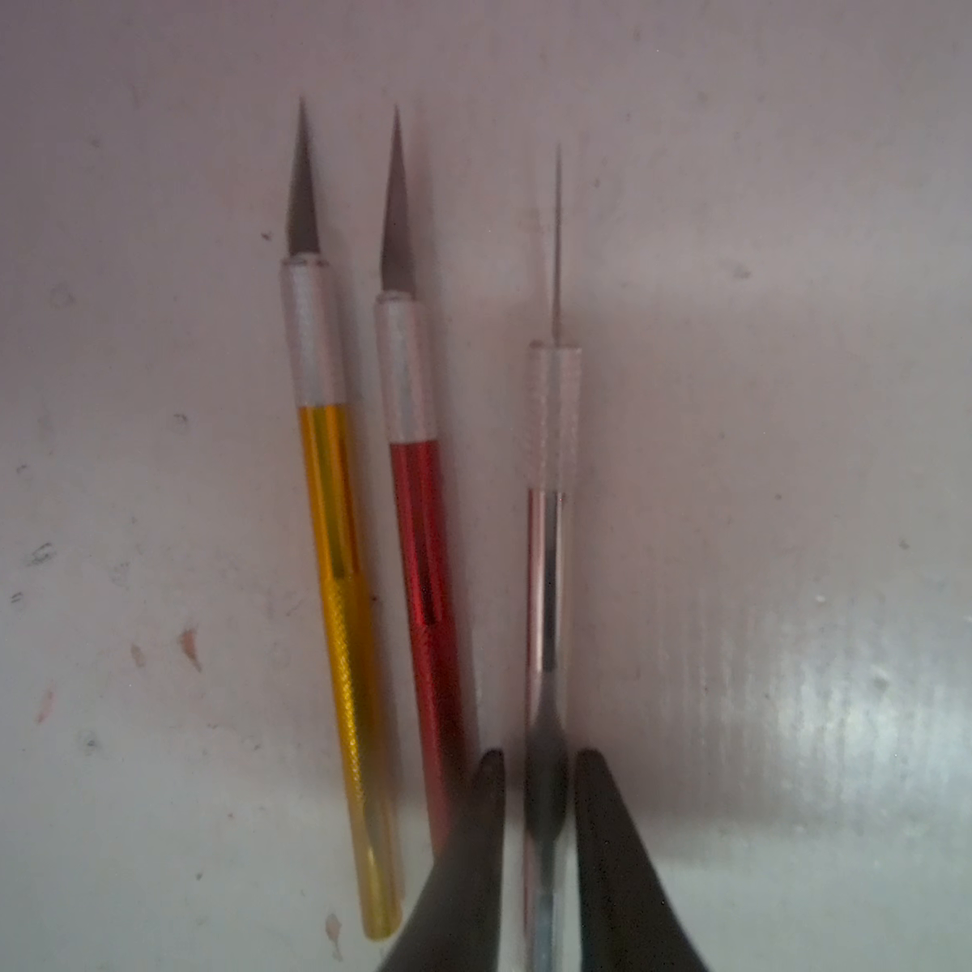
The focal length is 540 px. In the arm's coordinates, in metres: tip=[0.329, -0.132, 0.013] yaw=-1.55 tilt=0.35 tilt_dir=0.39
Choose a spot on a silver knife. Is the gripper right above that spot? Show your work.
Silver knife: at (545, 539)
Going straight down, the gripper lands at: (538, 785)
Gap right in the picture ≈ 0.002 m
Gap up in the picture ≈ 0.042 m
Picture right, in the arm's axes = (cos(yaw), sin(yaw)) = (cos(-1.55), sin(-1.55)) = (0.021, -1.000)
Picture up, in the arm's axes = (-sin(yaw), cos(yaw)) = (1.000, 0.021)
Move = gap right · picture right + gap up · picture up = 0.002 · (0.021, -1.000) + 0.042 · (1.000, 0.021) = (0.042, -0.001) m
Goal = tip + move = (0.329, -0.132) + (0.042, -0.001) = (0.371, -0.133) m
Length of the move = √(0.042² + (-0.001)²) = 0.042 m
Lined up (within 0.02 m)? 0.042 ≥ 0.02, so no
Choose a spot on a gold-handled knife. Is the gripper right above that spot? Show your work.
Gold-handled knife: at (338, 590)
Going straight down, the gripper lands at: (538, 785)
Gap right in the picture ≈ -0.033 m
Gap up in the picture ≈ 0.034 m
Picture right, in the arm's axes = (cos(yaw), sin(yaw)) = (cos(-1.55), sin(-1.55)) = (0.021, -1.000)
Picture up, in the arm's axes = (-sin(yaw), cos(yaw)) = (1.000, 0.021)
Move = gap right · picture right + gap up · picture up = -0.033 · (0.021, -1.000) + 0.034 · (1.000, 0.021) = (0.033, 0.034) m
Goal = tip + move = (0.329, -0.132) + (0.033, 0.034) = (0.362, -0.098) m
Length of the move = √(0.033² + 0.034²) = 0.047 m
Lined up (within 0.02 m)? 0.047 ≥ 0.02, so no
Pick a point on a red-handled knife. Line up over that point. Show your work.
Red-handled knife: at (428, 539)
Going straight down, the gripper lands at: (538, 785)
Gap right in the picture ≈ -0.017 m
Gap up in the picture ≈ 0.042 m
Picture right, in the arm's axes = (cos(yaw), sin(yaw)) = (cos(-1.55), sin(-1.55)) = (0.021, -1.000)
Picture up, in the arm's axes = (-sin(yaw), cos(yaw)) = (1.000, 0.021)
Move = gap right · picture right + gap up · picture up = -0.017 · (0.021, -1.000) + 0.042 · (1.000, 0.021) = (0.042, 0.018) m
Goal = tip + move = (0.329, -0.132) + (0.042, 0.018) = (0.371, -0.114) m
Length of the move = √(0.042² + 0.018²) = 0.046 m
Lined up before the move (within 0.02 m)? 0.046 ≥ 0.02, so no
